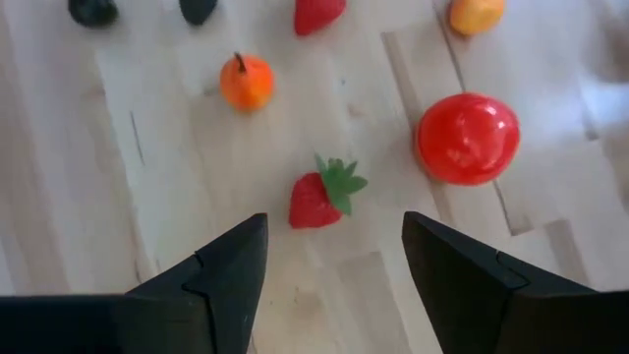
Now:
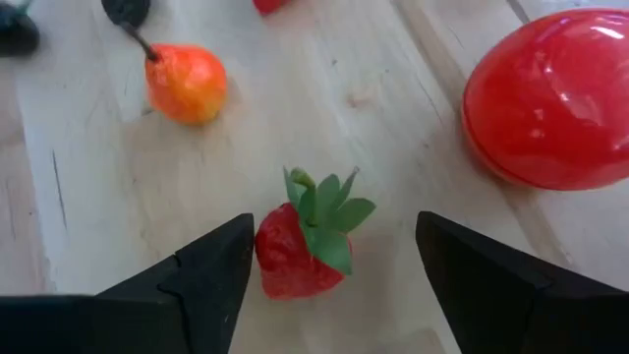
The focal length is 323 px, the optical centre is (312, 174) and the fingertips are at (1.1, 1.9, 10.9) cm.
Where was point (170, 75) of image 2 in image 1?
[248, 82]
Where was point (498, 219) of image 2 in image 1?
[423, 195]
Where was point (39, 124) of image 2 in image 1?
[118, 88]
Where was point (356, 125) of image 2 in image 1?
[352, 128]
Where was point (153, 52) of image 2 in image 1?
[244, 67]
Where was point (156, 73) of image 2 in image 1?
[240, 79]
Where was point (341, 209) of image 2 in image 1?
[348, 181]
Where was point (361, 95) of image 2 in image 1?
[358, 109]
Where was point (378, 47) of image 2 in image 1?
[373, 78]
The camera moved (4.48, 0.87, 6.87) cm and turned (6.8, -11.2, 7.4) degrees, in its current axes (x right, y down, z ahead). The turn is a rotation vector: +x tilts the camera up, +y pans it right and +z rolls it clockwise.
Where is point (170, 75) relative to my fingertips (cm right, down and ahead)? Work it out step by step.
Same point in image 1: (248, 82)
Lens distortion: small
Corrected for the turn = (248, 82) rotated by (-6.8, 11.2, -7.4) degrees = (304, 128)
Disparity in x = 304 - 170 = 134 px
Pixels from centre = 304 - 312 = -8 px
Depth = (focal length · move right - pixels from centre · move ahead) / disparity = (323 · 4.48 - (-8) · 6.87) / 134 = (1447.04 - (-54.96)) / 134 = 1502 / 134 = 11.2 cm
Right of the camera = (x - centre x) · depth / focal length = (170 - 312) · 11.2 / 323 = -4.9 cm
Down from the camera = (y - centre y) · depth / focal length = (75 - 174) · 11.2 / 323 = -3.4 cm
Offset = (right, down, depth) - fingertips = (-4.9, -3.4, 11.2) - (1.1, 1.9, 10.9) = (-6.0, -5.3, 0.3) cm
Would the fingertips close on that exact spot? no
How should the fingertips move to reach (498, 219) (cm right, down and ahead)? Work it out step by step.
Same point in image 1: (423, 195)
Lens distortion: small, but the parallax is too slight for a reliable depth
Estimated depth ≈ 11.6 cm
Right of the camera = (x - centre x) · depth / focal length = (498 - 312) · 11.6 / 323 = 6.7 cm
Down from the camera = (y - centre y) · depth / focal length = (219 - 174) · 11.6 / 323 = 1.6 cm
Offset = (right, down, depth) - fingertips = (6.7, 1.6, 11.6) - (1.1, 1.9, 10.9) = (5.6, -0.3, 0.7) cm
Would the fingertips close on that exact spot? no
